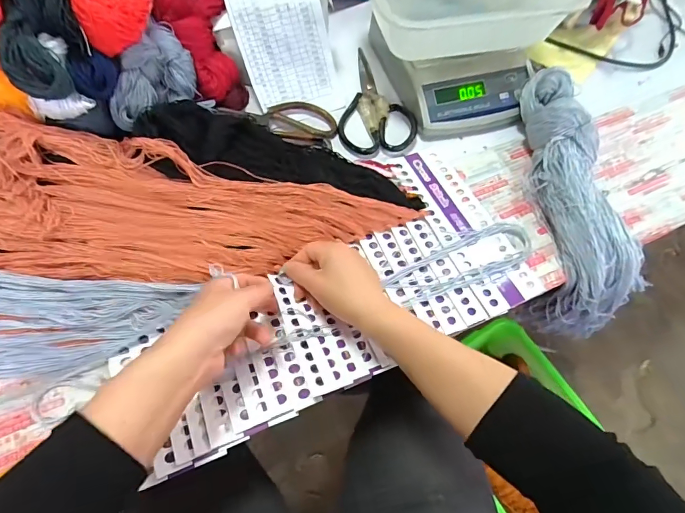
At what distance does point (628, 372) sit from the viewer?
112.5 cm

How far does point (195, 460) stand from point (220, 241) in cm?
21.7

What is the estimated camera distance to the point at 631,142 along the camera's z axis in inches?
23.79

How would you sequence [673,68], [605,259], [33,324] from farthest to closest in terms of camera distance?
[673,68], [605,259], [33,324]

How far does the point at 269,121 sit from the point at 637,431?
126.4cm

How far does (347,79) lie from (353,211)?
0.869 feet

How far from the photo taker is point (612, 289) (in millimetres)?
489

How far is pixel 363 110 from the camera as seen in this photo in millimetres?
583

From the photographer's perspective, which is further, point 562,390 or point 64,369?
point 562,390

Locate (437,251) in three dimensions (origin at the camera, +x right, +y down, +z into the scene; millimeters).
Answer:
(115, -6, 485)

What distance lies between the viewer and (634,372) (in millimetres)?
1125

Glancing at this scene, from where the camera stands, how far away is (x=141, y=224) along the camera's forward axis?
43.4 centimetres

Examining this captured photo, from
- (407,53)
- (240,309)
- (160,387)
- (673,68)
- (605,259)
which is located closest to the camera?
(160,387)

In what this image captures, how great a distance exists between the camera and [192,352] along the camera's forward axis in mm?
305

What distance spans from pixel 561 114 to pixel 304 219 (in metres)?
0.36

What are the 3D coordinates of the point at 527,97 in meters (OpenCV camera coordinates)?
(0.260, -0.223, 0.564)

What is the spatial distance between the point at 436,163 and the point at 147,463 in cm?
47.0

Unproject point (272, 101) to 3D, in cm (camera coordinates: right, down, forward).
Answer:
(-10.1, -22.2, 57.4)

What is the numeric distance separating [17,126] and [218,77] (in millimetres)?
234

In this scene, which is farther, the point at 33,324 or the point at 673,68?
the point at 673,68

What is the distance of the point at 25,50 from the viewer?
0.38 metres

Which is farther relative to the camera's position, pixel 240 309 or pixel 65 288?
pixel 65 288

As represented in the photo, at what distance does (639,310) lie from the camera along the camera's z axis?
1.21 metres
